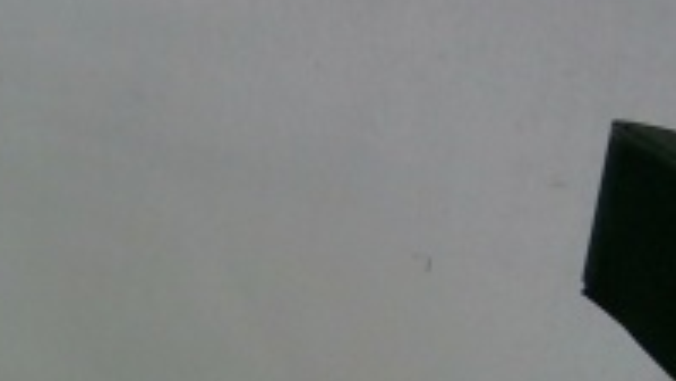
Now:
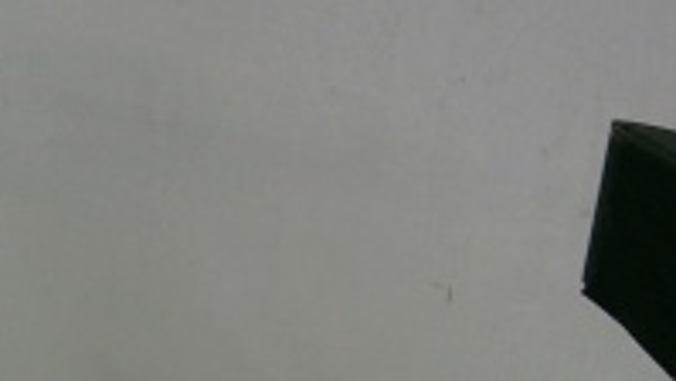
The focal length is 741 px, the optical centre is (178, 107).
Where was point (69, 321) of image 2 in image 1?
[57, 295]
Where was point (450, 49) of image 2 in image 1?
[429, 25]
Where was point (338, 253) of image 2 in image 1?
[321, 225]
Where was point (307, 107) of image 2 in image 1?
[292, 81]
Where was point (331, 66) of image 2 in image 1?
[316, 41]
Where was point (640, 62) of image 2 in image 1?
[608, 38]
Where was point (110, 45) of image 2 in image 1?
[102, 21]
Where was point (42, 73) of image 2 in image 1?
[35, 47]
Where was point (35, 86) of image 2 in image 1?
[28, 61]
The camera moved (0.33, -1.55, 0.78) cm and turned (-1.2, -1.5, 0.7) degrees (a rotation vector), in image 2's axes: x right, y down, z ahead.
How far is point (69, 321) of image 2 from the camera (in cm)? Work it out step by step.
Match in image 1: (57, 295)
Lens distortion: small
With the camera's turn undone = (57, 295) rotated by (1.2, 1.5, -0.7) degrees = (80, 279)
Parallax in y = 279 - 321 = -42 px
Pixels from centre = 279 - 107 = 172 px
Depth = (focal length * move down - pixels from centre * move ahead) / parallax = (741 * (-1.55) - 172 * 0.78) / (-42) = (-1148.55 - 134.16) / (-42) = -1282.71 / (-42) = 30.5 cm
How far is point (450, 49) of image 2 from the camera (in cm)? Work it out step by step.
Match in image 1: (429, 25)
Lens distortion: small
With the camera's turn undone = (429, 25) rotated by (1.2, 1.5, -0.7) degrees = (450, 5)
Parallax in y = 5 - 49 = -44 px
Pixels from centre = 5 - 107 = -102 px
Depth = (focal length * move down - pixels from centre * move ahead) / parallax = (741 * (-1.55) - (-102) * 0.78) / (-44) = (-1148.55 - (-79.56)) / (-44) = -1068.99 / (-44) = 24.3 cm
